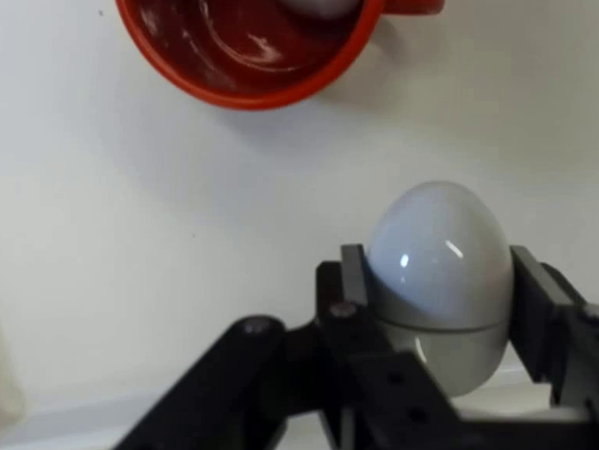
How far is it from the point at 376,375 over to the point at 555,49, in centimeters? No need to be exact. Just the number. 21
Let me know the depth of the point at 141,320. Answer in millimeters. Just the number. 315
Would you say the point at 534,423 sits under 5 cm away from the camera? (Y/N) N
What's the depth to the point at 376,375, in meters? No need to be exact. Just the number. 0.10
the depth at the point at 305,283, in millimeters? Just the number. 296
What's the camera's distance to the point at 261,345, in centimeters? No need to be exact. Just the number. 11
